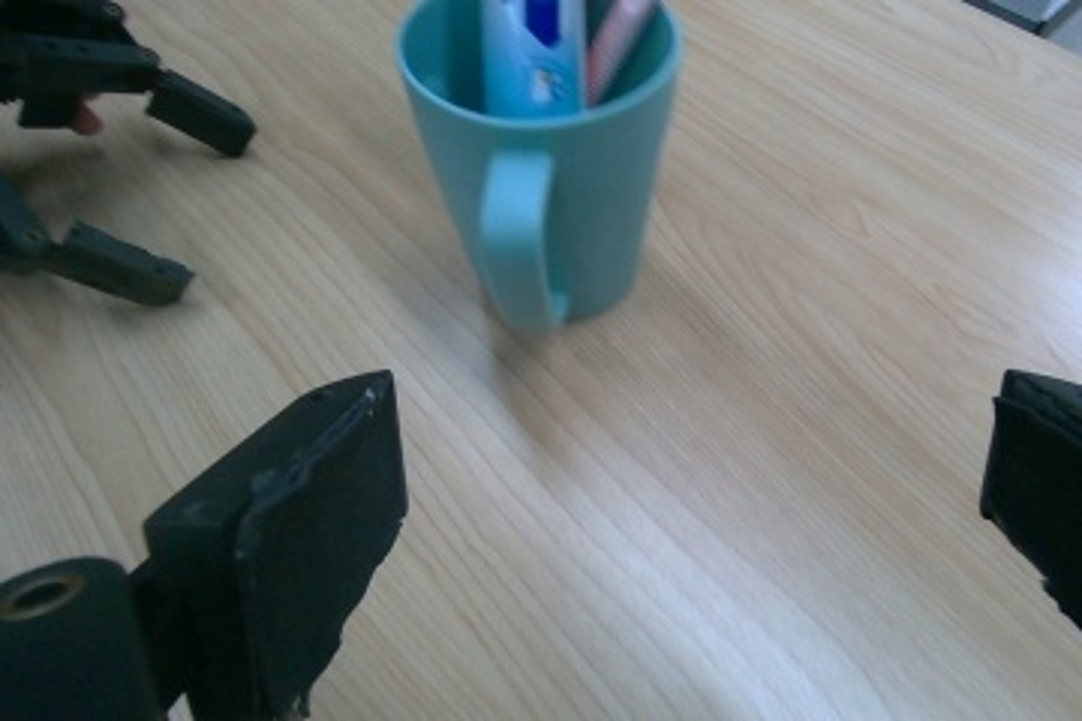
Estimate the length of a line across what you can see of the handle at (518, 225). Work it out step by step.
Actual size ≈ 5.4 cm
Endpoints: (510, 150), (529, 330)
Size in pixels = √((529 − 510)² + (330 − 150)²) = 181 px
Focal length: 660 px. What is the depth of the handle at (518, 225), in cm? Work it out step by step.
Distance from the camera = focal length × actual size / size in pixels = 660 × 5.4 / 181 = 19.7 cm
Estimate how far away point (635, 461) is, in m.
0.231
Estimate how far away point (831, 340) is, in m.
0.262
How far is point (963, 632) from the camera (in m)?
0.203
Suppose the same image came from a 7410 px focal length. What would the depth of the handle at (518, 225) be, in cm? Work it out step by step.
Distance from the camera = focal length × actual size / size in pixels = 7410 × 5.4 / 181 = 221.1 cm
